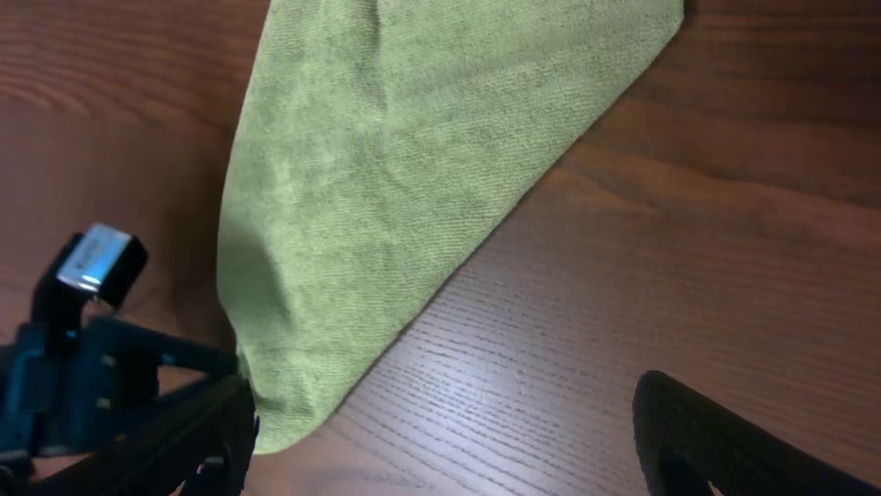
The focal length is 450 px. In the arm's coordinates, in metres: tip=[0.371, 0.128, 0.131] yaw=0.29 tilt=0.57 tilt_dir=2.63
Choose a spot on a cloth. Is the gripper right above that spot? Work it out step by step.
Cloth: pixel (415, 166)
Spot straight below the gripper: (555, 308)
Error right in the picture ≈ -0.079 m
Error up in the picture ≈ 0.076 m
Picture right, in the arm's axes = (cos(yaw), sin(yaw)) = (cos(0.29), sin(0.29)) = (0.958, 0.286)
Picture up, in the arm's axes = (-sin(yaw), cos(yaw)) = (-0.286, 0.958)
Move = error right × picture right + error up × picture up = -0.079 × (0.958, 0.286) + 0.076 × (-0.286, 0.958) = (-0.097, 0.050) m
New position = tip + move = (0.371, 0.128) + (-0.097, 0.050) = (0.274, 0.178) m
Distance to move = √((-0.097)² + 0.050²) = 0.109 m
Lined up (within 0.02 m)? 0.109 ≥ 0.02, so no
